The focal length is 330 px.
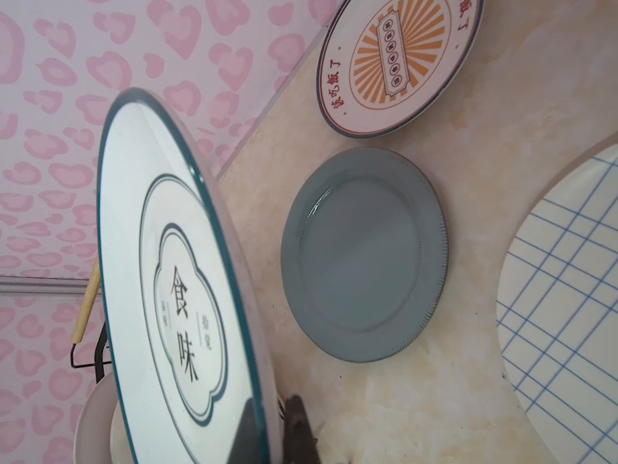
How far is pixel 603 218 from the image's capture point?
25.6cm

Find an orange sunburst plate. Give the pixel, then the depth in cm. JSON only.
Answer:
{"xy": [399, 33], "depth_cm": 39.1}

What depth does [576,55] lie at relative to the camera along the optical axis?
28.2 centimetres

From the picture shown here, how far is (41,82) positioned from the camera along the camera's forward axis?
43.4 cm

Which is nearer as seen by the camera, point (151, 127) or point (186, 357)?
point (151, 127)

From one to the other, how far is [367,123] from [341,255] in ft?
0.490

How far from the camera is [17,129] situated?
47.5 centimetres

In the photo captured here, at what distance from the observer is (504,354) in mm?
279

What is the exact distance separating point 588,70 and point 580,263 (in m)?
0.137

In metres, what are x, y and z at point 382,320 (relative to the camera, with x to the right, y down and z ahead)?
(0.074, 0.087, 0.359)

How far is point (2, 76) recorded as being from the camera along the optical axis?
16.15 inches

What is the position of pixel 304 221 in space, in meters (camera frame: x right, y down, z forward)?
(-0.009, -0.013, 0.449)

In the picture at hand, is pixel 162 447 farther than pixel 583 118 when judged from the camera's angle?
No

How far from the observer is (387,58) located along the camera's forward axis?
0.398 m

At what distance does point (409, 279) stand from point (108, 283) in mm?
269

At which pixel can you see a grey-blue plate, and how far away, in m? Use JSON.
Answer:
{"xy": [363, 259], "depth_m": 0.388}

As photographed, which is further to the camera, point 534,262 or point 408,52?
point 408,52

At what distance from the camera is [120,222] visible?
168mm

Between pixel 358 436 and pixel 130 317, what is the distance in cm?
29.4
